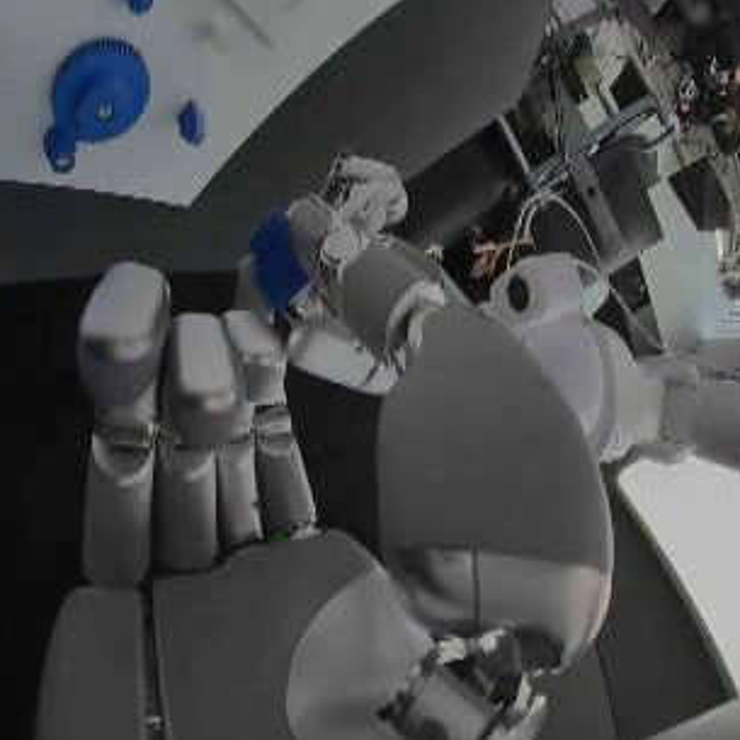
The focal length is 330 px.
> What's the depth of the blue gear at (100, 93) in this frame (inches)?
About 4.3 inches
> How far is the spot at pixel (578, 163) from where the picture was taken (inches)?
About 40.8 inches
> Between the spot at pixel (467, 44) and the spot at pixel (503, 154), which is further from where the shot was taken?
The spot at pixel (503, 154)
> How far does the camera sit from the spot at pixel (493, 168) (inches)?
About 48.3 inches
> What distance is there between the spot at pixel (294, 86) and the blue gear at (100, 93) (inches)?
About 6.6 inches
